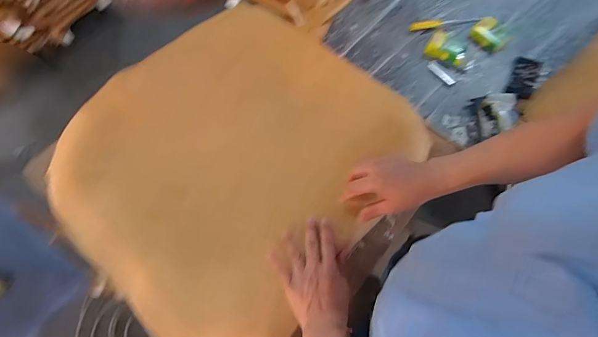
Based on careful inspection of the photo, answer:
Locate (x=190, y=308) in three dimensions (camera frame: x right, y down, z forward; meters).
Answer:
(-0.169, 0.218, 0.535)

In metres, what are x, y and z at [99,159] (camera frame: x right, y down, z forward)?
(-0.348, -0.016, 0.600)

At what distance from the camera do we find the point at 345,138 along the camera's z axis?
0.653 metres

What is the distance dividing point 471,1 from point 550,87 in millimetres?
431

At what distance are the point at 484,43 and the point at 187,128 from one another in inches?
43.45

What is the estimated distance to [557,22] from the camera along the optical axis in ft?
3.881

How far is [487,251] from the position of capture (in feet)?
1.017

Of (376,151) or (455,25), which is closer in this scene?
(376,151)

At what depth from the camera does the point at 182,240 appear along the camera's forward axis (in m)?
0.579

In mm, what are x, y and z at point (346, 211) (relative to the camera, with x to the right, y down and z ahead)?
(85, 78, 623)

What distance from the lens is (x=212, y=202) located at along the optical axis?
1.997 ft

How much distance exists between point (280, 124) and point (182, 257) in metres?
0.289

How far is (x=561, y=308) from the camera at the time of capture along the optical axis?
20.7 centimetres

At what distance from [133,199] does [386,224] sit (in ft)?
1.519

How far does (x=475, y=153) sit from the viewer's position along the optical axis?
0.515 m

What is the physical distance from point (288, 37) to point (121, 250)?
0.471 m

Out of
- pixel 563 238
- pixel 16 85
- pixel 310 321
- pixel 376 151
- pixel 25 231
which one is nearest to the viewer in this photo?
pixel 563 238

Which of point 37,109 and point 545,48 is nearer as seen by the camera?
point 545,48

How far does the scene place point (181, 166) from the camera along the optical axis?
2.041 ft

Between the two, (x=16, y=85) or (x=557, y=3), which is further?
(x=16, y=85)

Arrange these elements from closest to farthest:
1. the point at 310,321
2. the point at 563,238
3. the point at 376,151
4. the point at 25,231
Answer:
the point at 563,238, the point at 310,321, the point at 376,151, the point at 25,231

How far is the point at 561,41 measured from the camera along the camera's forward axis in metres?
1.170

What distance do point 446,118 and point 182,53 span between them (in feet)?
2.735
